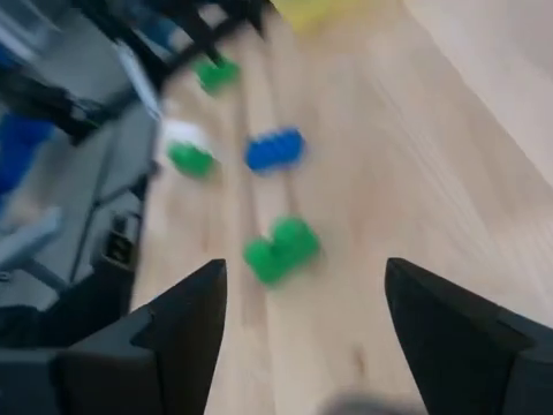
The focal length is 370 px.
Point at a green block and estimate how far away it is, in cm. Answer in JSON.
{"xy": [191, 160], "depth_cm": 47.4}
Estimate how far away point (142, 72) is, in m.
0.691
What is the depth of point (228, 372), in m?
0.311
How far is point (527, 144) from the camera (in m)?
0.273
